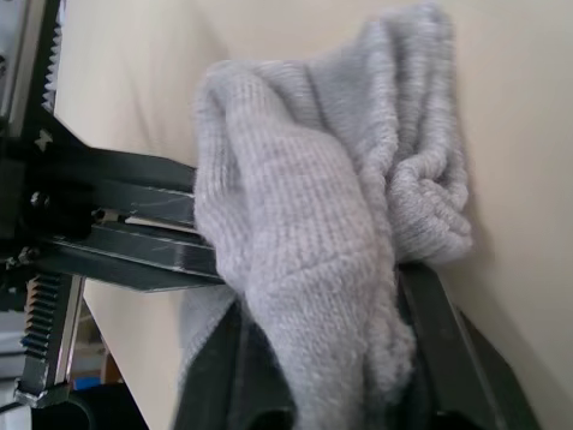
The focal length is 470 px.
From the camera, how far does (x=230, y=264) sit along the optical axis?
0.076 metres

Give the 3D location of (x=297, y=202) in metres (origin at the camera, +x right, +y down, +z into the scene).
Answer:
(0.002, -0.002, 0.068)

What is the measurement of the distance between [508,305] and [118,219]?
91mm

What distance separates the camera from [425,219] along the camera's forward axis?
0.078 metres

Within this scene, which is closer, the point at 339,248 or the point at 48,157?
the point at 339,248

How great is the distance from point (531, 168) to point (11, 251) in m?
0.116

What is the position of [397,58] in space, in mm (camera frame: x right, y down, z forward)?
(21, -30, 90)

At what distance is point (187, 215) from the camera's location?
0.109m

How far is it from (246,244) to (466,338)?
0.035 meters

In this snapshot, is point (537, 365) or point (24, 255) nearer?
point (537, 365)

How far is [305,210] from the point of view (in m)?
0.066

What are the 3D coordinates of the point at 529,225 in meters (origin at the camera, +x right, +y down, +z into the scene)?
(0.040, 0.002, 0.076)

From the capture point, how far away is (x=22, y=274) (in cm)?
12.2

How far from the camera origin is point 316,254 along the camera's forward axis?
2.41 inches

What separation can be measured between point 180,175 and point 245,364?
6.4 cm

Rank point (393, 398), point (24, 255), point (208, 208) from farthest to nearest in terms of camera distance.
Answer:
point (24, 255) > point (208, 208) > point (393, 398)

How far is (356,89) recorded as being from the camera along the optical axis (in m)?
0.090

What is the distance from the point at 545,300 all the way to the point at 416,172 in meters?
0.030

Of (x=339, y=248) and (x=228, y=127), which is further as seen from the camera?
(x=228, y=127)

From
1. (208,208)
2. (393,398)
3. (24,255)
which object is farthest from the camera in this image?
(24,255)

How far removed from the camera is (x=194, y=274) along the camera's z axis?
0.108m

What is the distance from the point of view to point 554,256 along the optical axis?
73 mm

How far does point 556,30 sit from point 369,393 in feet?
0.210
